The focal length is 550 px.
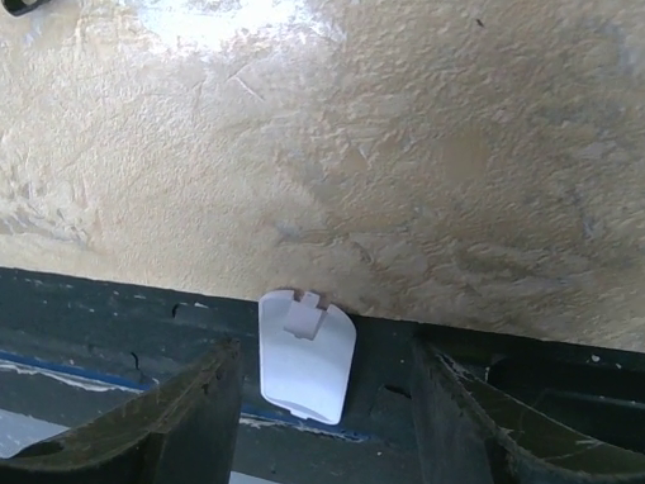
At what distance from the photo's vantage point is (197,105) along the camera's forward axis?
0.377 ft

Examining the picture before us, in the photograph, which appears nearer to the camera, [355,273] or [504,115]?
[504,115]

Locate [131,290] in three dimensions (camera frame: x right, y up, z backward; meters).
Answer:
(-0.061, -0.016, -0.175)

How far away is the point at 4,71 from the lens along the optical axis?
12.6 centimetres

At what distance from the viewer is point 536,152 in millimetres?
97

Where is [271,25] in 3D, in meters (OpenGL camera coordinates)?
(-0.009, 0.038, -0.098)

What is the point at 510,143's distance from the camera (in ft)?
0.321

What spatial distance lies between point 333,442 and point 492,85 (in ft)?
0.463

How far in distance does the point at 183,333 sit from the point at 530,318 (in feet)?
0.365

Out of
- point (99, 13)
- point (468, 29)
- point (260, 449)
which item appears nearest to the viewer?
point (468, 29)

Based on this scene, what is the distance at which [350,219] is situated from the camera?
0.398ft

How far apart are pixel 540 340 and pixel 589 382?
0.058 ft

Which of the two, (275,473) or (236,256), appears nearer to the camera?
(236,256)

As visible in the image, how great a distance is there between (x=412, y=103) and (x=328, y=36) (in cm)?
1.9

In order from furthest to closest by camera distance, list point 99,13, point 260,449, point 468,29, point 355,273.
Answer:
point 260,449 > point 355,273 > point 99,13 > point 468,29

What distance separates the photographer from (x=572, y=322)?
0.392ft

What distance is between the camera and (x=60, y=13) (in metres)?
0.111

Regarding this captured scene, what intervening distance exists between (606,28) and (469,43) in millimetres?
20

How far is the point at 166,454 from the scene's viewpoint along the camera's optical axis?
75 mm

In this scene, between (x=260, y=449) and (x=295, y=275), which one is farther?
(x=260, y=449)

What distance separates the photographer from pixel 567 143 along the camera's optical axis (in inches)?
3.71

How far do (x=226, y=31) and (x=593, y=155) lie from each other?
6.9 cm

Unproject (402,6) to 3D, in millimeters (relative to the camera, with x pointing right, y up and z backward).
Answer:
(13, 38, -89)
